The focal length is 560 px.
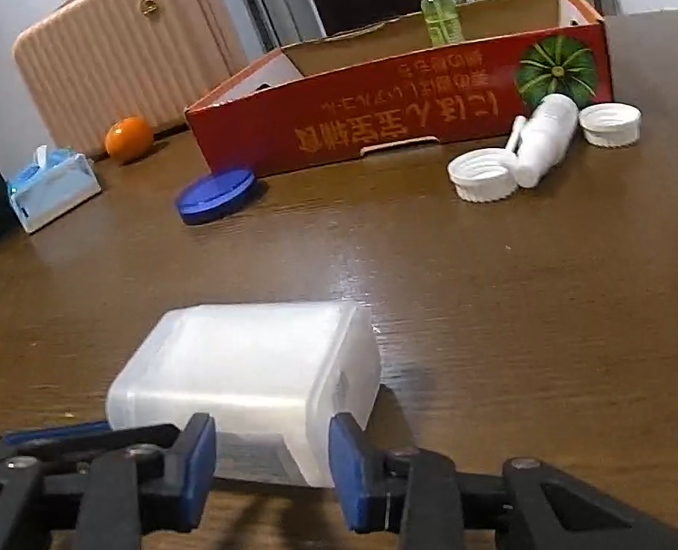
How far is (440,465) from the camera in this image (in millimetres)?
94

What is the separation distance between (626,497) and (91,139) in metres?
0.791

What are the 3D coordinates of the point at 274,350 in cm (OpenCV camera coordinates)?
(-1.8, 2.2, 15.8)

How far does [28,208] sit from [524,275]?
0.534 m

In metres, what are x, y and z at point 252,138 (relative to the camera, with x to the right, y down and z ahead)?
(-0.066, -0.107, 0.422)

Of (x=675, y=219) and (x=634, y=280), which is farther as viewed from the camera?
(x=675, y=219)

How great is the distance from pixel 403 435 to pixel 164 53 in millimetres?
629

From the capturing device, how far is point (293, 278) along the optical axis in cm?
29.6

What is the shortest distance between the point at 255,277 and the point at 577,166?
201mm

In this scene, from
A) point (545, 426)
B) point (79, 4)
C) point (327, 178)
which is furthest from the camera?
point (79, 4)

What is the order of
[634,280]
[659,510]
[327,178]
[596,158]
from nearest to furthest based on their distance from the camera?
1. [659,510]
2. [634,280]
3. [596,158]
4. [327,178]

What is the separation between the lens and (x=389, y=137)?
0.396 m

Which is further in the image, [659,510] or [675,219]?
[675,219]

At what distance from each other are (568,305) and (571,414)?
58 mm

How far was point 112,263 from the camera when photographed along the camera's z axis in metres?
0.399

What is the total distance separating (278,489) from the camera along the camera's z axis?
180mm

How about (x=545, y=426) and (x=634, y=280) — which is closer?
(x=545, y=426)

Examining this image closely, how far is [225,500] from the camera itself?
181 millimetres

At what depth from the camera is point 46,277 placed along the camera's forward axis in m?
0.424

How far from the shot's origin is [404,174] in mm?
366

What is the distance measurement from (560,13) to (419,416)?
469mm

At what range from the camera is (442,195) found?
324 mm

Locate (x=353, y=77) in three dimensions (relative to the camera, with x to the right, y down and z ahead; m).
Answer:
(0.012, -0.138, 0.374)
